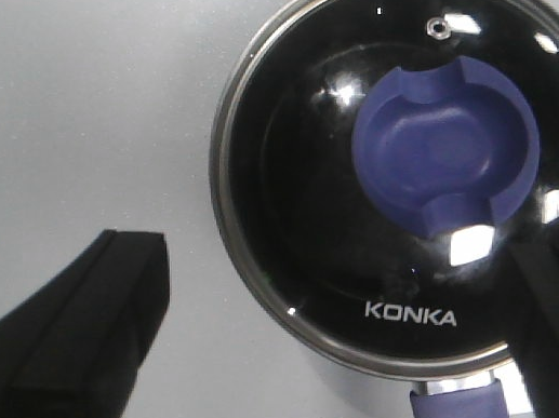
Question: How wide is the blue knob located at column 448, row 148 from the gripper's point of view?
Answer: 2.4 inches

